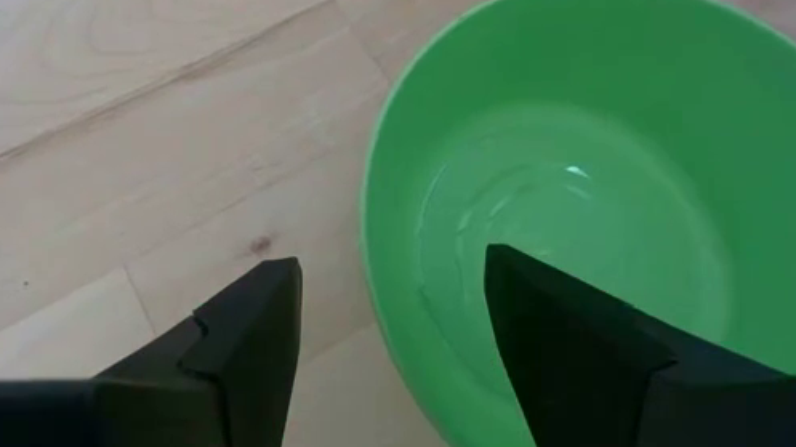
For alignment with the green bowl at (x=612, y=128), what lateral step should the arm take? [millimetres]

75 to the right

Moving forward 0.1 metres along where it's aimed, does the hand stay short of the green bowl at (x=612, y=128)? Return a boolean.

false

